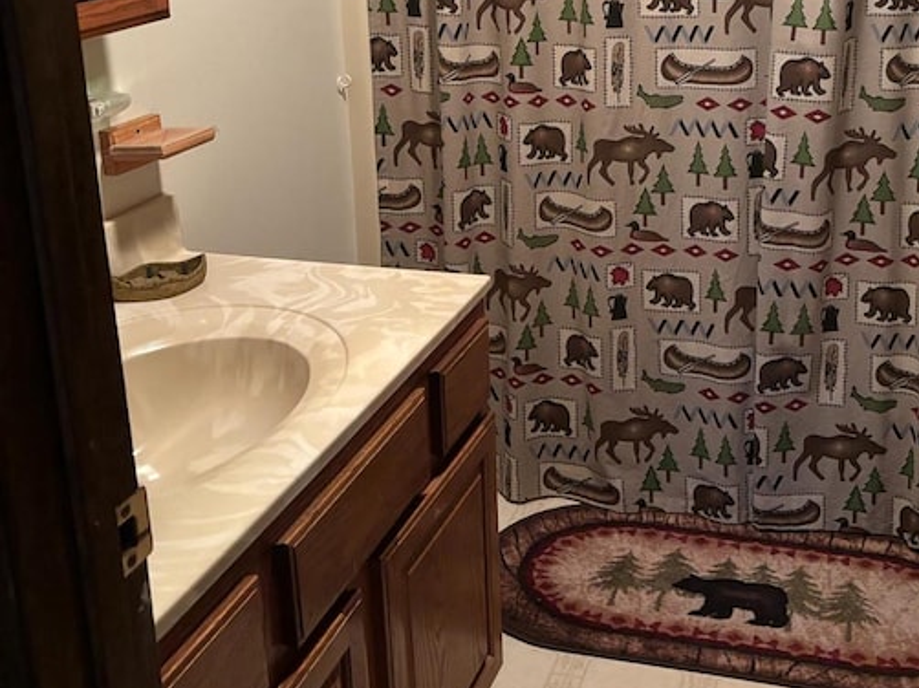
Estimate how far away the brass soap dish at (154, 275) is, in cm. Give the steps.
Edges: (112, 288), (207, 271)
Actual span ≈ 14.5 cm
Span in pixels = √((207 − 112)² + (288 − 271)²) = 97 px
Focal length ≈ 1210 px
Distance from the camera = focal length × actual span ÷ span in pixels = 1210 × 14.5 ÷ 97 = 180.9 cm
